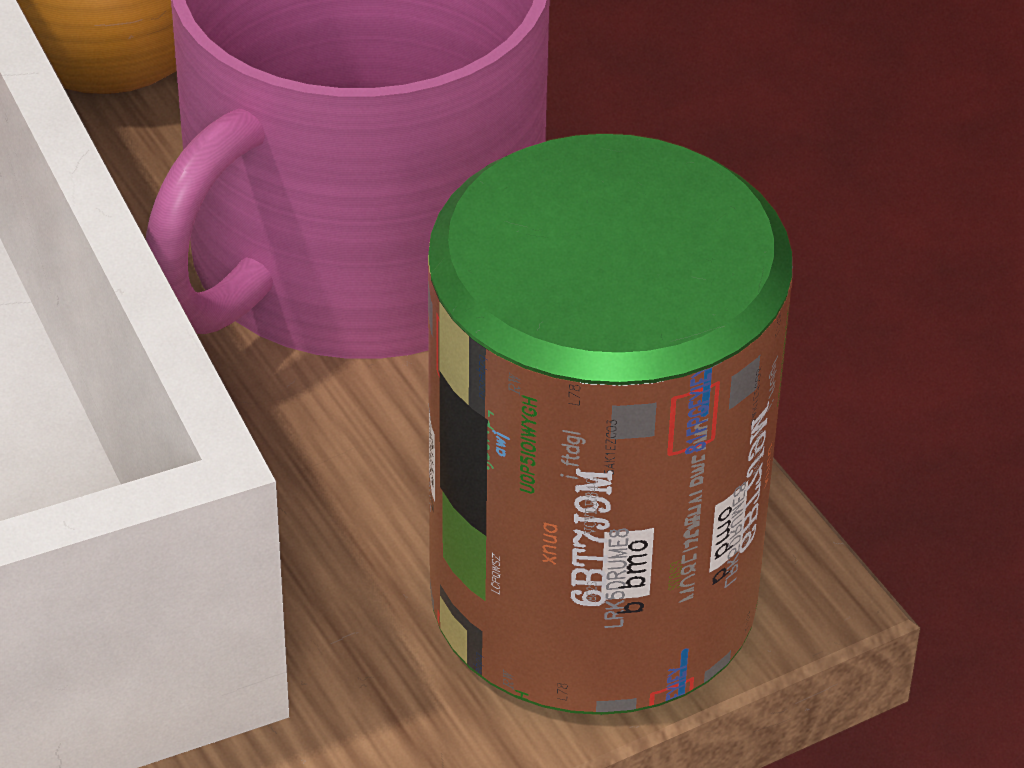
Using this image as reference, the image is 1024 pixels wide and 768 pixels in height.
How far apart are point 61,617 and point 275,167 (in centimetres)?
14.1

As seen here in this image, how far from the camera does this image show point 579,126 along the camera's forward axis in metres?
2.001

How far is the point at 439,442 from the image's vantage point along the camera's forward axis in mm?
645

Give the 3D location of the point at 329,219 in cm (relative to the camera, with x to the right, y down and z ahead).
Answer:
(-4.3, -3.9, 72.3)

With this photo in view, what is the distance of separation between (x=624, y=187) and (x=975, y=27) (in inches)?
58.64

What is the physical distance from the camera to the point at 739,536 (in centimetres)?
65.1

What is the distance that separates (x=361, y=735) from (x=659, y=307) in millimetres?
127

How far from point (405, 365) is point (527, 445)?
14.0 cm

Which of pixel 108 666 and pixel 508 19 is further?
pixel 508 19

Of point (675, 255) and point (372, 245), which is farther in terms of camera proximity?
point (372, 245)

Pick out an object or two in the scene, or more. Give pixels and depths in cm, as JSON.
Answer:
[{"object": "can", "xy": [602, 418], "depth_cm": 60.6}]

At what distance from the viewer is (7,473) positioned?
2.366 ft

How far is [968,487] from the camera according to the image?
1.776 m

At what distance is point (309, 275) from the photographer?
73.7 centimetres

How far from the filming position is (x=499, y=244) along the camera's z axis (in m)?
0.621

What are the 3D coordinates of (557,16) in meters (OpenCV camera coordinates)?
(0.031, -0.249, 2.083)

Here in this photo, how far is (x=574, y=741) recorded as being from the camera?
0.671 metres
